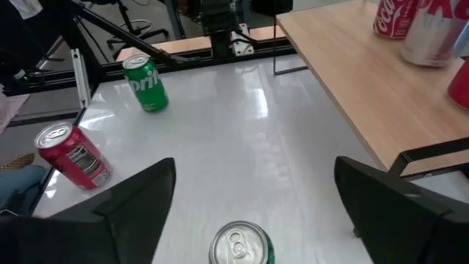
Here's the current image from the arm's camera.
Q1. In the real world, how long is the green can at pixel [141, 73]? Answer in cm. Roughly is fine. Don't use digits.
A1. Thirteen centimetres.

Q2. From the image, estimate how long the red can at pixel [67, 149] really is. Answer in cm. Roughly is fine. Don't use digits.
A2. Thirteen centimetres.

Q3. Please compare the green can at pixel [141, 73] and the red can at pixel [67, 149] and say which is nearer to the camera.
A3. The red can.

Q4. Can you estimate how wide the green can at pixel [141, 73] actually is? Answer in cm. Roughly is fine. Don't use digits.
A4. Six centimetres.

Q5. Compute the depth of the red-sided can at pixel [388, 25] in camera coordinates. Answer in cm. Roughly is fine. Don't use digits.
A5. Thirty-eight centimetres.

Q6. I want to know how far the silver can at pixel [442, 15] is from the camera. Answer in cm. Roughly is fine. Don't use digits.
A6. Twenty-eight centimetres.

